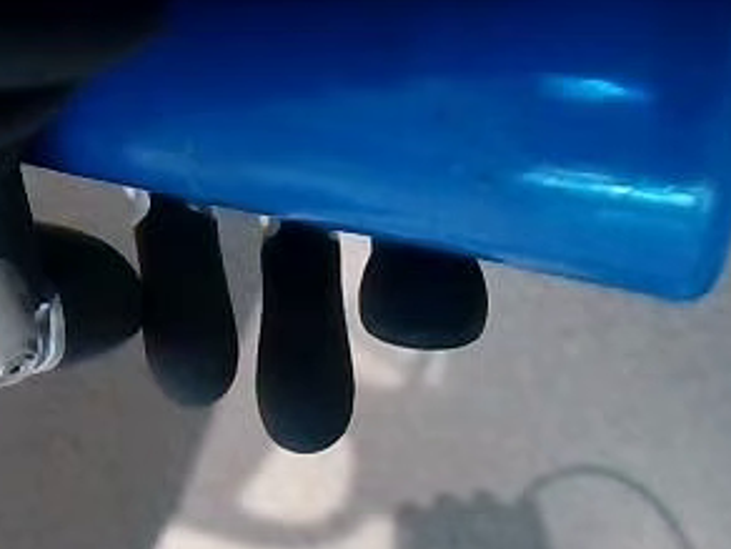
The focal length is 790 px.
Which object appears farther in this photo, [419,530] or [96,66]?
[419,530]

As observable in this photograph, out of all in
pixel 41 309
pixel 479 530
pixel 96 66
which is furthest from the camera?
pixel 479 530

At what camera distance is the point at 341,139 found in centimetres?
7.9

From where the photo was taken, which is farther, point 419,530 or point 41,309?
point 419,530

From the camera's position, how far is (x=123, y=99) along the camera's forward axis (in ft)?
0.28

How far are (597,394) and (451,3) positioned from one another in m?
0.40

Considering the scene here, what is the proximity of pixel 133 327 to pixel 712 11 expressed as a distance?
0.301 ft

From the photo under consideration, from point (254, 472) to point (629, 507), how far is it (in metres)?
0.21

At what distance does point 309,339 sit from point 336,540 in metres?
0.33

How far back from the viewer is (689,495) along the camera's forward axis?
42.6 centimetres

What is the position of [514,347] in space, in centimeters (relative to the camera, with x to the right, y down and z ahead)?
(8.6, 4.3, 45.9)

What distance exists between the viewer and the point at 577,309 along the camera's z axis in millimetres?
462

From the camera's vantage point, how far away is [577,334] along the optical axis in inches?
18.05

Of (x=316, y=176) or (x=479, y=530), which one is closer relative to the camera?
(x=316, y=176)

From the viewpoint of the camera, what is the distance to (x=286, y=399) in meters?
0.13

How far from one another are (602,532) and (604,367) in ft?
0.30

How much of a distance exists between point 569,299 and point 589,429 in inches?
2.97

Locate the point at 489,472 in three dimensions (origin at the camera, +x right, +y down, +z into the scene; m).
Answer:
(0.069, 0.111, 0.438)

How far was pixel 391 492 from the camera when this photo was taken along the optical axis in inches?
17.16

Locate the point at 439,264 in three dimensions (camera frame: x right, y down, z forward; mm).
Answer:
(13, -2, 137)

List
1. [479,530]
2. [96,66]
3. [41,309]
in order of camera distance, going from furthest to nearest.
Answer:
1. [479,530]
2. [41,309]
3. [96,66]

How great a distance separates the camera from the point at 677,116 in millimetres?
67

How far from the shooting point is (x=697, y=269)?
70 mm
